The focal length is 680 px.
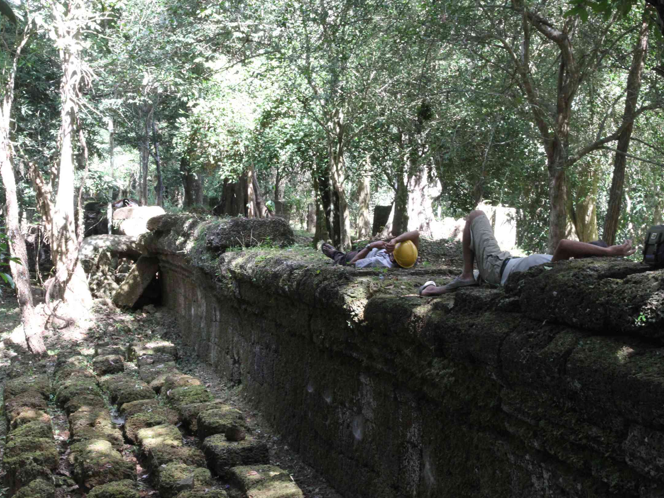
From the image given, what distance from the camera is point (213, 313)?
887 centimetres

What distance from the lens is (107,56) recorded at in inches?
546

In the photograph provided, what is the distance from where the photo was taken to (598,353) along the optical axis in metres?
2.59

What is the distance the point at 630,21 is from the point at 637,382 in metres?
5.82

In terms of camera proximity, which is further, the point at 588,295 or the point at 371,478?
the point at 371,478

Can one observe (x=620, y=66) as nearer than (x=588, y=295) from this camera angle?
No

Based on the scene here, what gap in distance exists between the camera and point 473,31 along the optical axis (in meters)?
7.86

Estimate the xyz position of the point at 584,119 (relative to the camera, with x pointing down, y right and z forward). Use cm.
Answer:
(-180, 350, 948)

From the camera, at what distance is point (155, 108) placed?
1994 centimetres

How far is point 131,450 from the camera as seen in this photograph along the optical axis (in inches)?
219

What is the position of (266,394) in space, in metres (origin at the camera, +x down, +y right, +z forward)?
(1.41, -0.64, 6.62)

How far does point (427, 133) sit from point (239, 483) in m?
7.28

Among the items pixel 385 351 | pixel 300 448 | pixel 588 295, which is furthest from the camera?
pixel 300 448

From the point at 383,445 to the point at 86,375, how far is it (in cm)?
422

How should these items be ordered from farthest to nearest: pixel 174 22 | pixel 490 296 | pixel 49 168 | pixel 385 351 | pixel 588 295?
pixel 49 168 > pixel 174 22 > pixel 385 351 > pixel 490 296 > pixel 588 295

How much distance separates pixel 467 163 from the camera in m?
11.0

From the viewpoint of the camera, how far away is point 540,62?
952 centimetres

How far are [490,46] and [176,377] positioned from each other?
5550 millimetres

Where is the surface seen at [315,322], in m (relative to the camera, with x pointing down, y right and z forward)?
(0.58, -0.13, 5.33)

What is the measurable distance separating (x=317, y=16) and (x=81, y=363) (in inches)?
210

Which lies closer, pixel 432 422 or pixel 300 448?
pixel 432 422

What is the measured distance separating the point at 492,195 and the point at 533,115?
5.31 meters

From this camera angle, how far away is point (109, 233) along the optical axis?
15772 millimetres
